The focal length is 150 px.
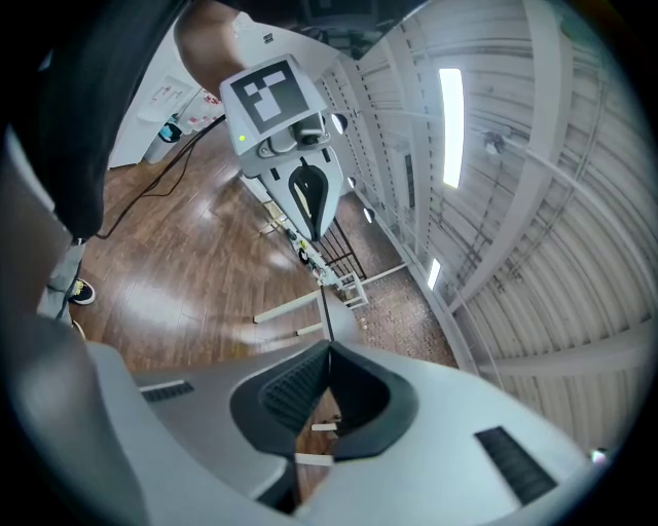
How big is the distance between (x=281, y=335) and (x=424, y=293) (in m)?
3.949

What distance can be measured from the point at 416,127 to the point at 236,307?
3056mm

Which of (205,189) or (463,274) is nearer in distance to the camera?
(205,189)

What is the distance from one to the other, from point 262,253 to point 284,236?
2.811 ft

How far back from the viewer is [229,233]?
1.342 m

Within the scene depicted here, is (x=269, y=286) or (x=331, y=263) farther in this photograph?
(x=331, y=263)

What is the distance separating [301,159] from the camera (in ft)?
0.483

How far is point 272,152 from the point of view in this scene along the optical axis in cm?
12.8

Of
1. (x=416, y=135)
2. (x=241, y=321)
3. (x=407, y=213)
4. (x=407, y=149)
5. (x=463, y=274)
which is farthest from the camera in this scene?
(x=407, y=213)

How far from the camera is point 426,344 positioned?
326.6cm

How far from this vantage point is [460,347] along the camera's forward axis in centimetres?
276.4

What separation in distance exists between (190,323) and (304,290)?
1768mm

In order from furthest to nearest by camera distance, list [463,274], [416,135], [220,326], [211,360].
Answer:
[463,274] → [416,135] → [220,326] → [211,360]

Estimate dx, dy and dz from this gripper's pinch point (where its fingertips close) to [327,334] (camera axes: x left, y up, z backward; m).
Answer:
(0.006, -0.385, -0.766)

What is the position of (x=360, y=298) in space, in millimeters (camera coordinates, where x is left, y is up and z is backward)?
(-725, -890, -3573)

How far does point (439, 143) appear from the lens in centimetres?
164.6

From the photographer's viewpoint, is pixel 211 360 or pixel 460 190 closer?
pixel 211 360

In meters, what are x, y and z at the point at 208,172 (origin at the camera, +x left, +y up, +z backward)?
(1.299, 0.952, -1.278)

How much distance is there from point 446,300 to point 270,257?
4.201m

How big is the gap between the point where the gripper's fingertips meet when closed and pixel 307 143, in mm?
167

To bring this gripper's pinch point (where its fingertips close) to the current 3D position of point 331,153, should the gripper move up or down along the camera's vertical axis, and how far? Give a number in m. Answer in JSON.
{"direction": "up", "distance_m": 0.170}

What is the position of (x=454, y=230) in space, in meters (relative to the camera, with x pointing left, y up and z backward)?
(-2.233, 0.539, -2.308)

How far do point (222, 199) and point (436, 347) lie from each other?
16.489 ft

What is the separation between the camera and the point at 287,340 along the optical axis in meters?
1.472

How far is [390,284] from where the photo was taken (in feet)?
14.617

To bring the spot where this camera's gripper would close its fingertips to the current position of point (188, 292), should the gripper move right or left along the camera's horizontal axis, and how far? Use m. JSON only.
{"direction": "left", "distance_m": 0.872}

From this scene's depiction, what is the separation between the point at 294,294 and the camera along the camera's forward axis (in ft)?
6.734
